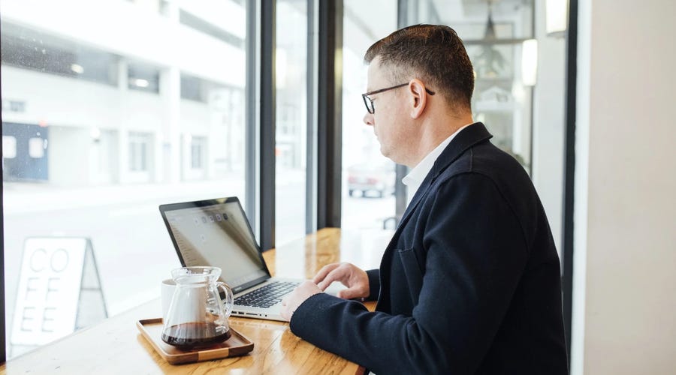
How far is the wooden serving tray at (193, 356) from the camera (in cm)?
107.6
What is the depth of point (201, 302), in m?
1.084
